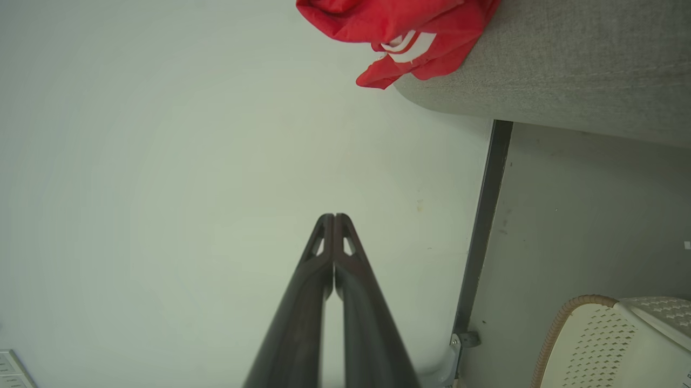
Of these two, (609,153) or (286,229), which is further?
(286,229)

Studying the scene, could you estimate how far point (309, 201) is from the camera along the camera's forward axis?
0.61m

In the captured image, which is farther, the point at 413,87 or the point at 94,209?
the point at 94,209

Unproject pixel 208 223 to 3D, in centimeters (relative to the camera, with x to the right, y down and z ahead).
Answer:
(-31.2, 2.1, 59.6)

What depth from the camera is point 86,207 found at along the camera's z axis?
528mm

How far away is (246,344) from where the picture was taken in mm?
766

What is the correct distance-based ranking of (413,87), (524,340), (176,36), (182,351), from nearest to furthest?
(413,87) → (176,36) → (524,340) → (182,351)

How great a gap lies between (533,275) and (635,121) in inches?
21.36

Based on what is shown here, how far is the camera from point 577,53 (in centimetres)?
13.6

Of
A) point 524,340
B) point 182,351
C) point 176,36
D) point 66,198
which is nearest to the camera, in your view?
point 176,36

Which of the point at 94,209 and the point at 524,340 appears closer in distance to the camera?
the point at 94,209

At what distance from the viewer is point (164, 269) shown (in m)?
0.62

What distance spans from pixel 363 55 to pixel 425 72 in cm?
27.8

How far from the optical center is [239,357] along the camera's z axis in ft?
2.57

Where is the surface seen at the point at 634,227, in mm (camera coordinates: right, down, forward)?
(435, 21, 382)

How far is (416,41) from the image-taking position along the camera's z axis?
0.616ft

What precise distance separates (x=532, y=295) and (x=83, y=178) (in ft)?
3.20

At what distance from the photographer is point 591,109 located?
155 mm

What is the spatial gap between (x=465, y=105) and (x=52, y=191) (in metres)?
0.75

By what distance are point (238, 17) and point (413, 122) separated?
1.222ft

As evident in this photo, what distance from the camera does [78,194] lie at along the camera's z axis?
51.4 cm

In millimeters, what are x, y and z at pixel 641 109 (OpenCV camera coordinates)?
(153, -55, 129)

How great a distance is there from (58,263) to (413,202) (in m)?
0.83
